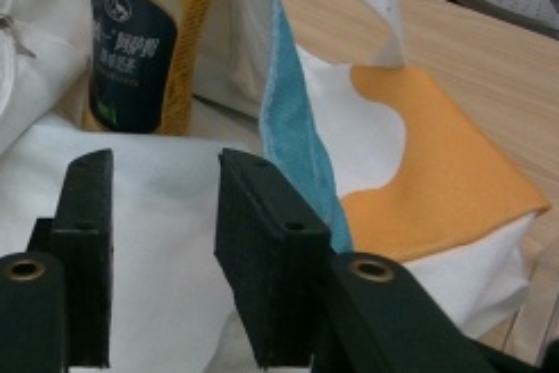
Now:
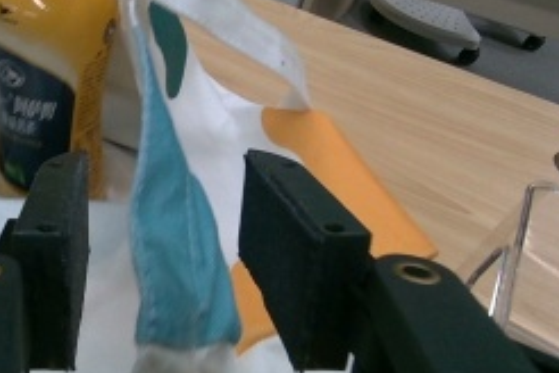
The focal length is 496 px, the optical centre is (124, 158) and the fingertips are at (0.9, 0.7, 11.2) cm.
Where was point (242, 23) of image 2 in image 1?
out of view
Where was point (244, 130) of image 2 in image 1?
[329, 88]
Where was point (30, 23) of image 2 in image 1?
out of view
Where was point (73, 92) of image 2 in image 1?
[177, 29]
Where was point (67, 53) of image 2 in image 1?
out of view
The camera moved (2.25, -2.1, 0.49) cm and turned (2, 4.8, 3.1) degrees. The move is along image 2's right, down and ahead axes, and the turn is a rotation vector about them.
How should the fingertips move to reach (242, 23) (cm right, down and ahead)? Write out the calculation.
Same point in image 1: out of view, so can't triangulate
Depth ≈ 21.0 cm
Right of the camera = (x − centre x) × depth / focal length = (242 − 124) × 21.0 / 496 = 5.0 cm
Down from the camera = (y − centre y) × depth / focal length = (23 − 158) × 21.0 / 496 = -5.7 cm
Offset = (right, down, depth) − fingertips = (5.0, -5.7, 21.0) − (0.9, 0.7, 11.2) = (4.1, -6.4, 9.8) cm
Between the fingers? no
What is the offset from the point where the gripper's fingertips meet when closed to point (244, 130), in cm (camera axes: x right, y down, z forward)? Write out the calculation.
Same point in image 1: (329, 88)
Lens distortion: small
Corrected for the turn = (329, 88) rotated by (-2, -4.8, -3.1) degrees = (278, 98)
Parallax in x = 278 − 244 = 34 px
Pixels from centre = 278 − 124 = 154 px
Depth = (focal length × move right − pixels from centre × move ahead) / parallax = (496 × 2.25 − 154 × 0.49) / 34 = (1116 − 75.46) / 34 = 1040.54 / 34 = 30.6 cm
Right of the camera = (x − centre x) × depth / focal length = (244 − 124) × 30.6 / 496 = 7.4 cm
Down from the camera = (y − centre y) × depth / focal length = (130 − 158) × 30.6 / 496 = -1.7 cm
Offset = (right, down, depth) − fingertips = (7.4, -1.7, 30.6) − (0.9, 0.7, 11.2) = (6.5, -2.4, 19.4) cm
Between the fingers? no
